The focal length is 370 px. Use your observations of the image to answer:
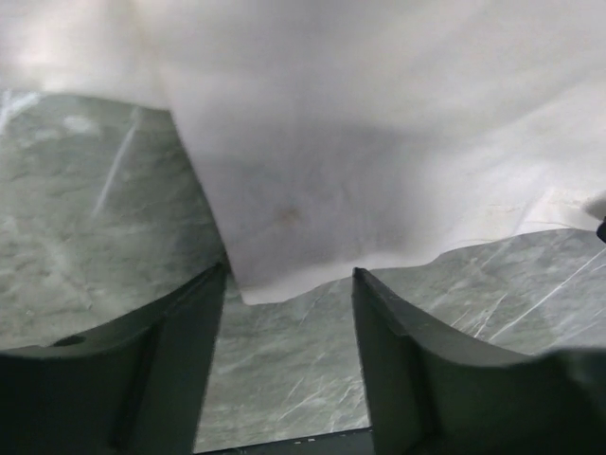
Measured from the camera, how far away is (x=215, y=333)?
0.14 metres

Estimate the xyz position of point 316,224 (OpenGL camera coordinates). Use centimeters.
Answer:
(0.6, 0.2, -14.9)

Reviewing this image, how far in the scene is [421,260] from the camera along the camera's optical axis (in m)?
0.18

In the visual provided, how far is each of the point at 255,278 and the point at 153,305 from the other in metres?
0.06

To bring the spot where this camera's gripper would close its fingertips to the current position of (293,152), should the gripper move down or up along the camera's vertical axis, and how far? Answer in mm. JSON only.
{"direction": "up", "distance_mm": 44}

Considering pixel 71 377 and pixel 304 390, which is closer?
pixel 71 377

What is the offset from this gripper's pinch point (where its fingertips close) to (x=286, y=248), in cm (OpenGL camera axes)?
(0.0, 1.0, -0.4)

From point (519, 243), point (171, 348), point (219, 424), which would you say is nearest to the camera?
point (171, 348)

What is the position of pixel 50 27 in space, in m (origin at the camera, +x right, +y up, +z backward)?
(-0.058, 0.047, -0.085)

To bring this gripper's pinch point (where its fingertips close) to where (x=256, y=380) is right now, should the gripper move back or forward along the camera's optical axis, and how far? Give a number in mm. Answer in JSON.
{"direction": "forward", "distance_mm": 58}

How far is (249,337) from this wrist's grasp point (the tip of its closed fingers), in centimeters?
5.3

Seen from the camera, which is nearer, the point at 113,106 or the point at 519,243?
the point at 113,106

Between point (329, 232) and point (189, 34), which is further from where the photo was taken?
point (329, 232)

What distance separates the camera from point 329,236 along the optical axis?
0.507 ft

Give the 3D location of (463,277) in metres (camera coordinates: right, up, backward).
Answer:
(0.088, -0.026, -0.201)

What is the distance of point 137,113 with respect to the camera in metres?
0.11

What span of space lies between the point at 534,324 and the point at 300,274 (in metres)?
0.20

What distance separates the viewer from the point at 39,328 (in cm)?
14.4

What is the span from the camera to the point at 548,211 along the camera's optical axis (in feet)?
0.59

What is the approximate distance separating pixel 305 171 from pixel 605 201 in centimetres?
15.6

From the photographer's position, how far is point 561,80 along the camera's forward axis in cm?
13.1

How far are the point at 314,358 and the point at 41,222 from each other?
5.91 inches

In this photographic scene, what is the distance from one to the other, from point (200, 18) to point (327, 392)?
220 mm

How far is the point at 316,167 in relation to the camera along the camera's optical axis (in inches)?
5.24

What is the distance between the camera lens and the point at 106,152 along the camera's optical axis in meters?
0.11

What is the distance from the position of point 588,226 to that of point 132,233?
220mm

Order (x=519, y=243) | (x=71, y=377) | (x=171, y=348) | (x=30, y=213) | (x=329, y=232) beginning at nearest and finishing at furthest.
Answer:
1. (x=71, y=377)
2. (x=171, y=348)
3. (x=30, y=213)
4. (x=329, y=232)
5. (x=519, y=243)
